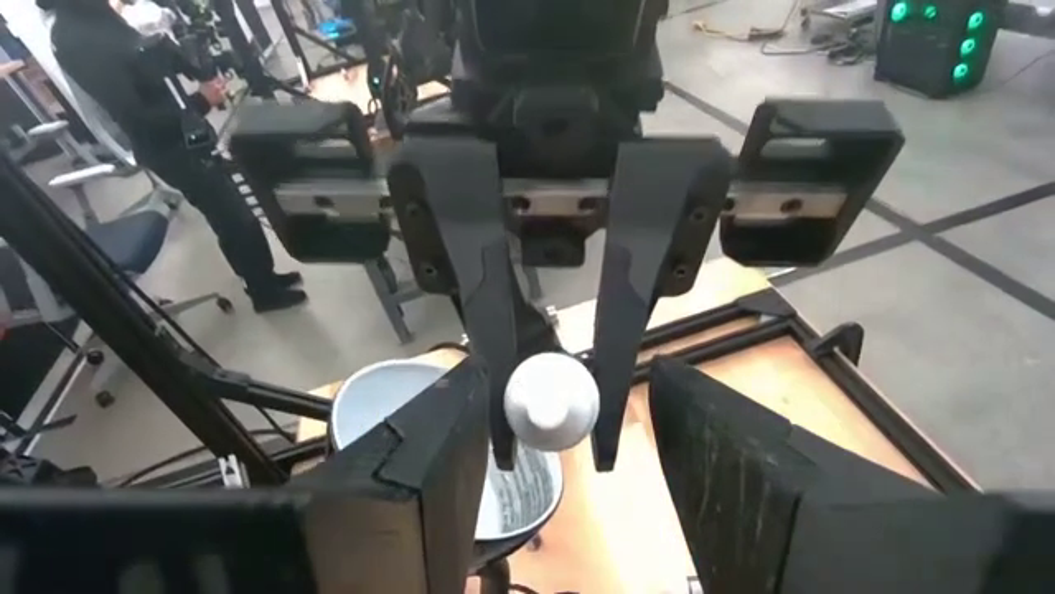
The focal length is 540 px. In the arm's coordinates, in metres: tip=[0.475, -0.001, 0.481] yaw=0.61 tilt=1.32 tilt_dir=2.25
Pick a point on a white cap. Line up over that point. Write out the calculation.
White cap: pixel (549, 401)
Going straight down, the gripper lands at: (575, 389)
Offset right in the image ~ -0.006 m
Offset up in the image ~ -0.003 m
Image right, in the arm's axes = (cos(yaw), sin(yaw)) = (cos(0.61), sin(0.61)) = (0.820, 0.573)
Image up, in the arm's axes = (-sin(yaw), cos(yaw)) = (-0.573, 0.820)
Move = offset right * image right + offset up * image up = -0.006 * (0.820, 0.573) + (-0.003) * (-0.573, 0.820) = (-0.003, -0.006) m
Target = tip + move = (0.475, -0.001) + (-0.003, -0.006) = (0.472, -0.007) m
Length of the move = sqrt((-0.003)**2 + (-0.006)**2) = 0.007 m
Lined up before the move (within 0.02 m)? 0.007 < 0.02, so yes
